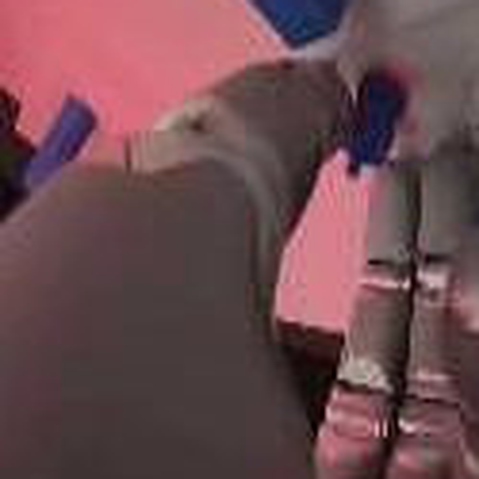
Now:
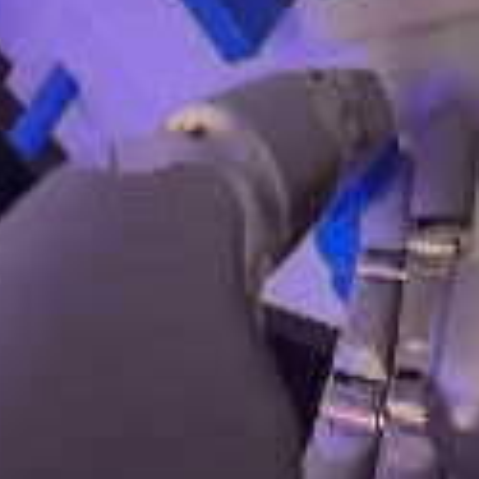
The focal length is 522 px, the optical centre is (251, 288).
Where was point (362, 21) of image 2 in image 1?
out of view
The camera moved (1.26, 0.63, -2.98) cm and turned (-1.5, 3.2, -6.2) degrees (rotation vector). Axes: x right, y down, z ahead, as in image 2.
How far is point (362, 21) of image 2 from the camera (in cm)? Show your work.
Same point in image 1: out of view, so can't triangulate
Depth: about 10.9 cm
